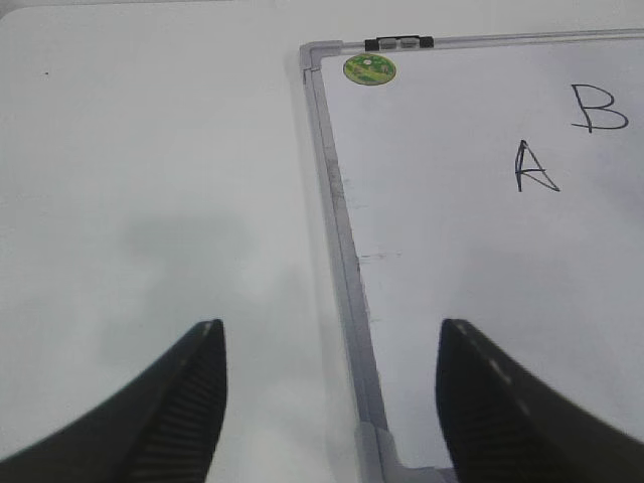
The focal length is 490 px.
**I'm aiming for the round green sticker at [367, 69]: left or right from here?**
Right

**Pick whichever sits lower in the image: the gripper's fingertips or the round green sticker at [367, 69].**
The gripper's fingertips

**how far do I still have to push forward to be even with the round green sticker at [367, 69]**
43.1 centimeters

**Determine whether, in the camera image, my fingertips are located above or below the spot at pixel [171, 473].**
Above

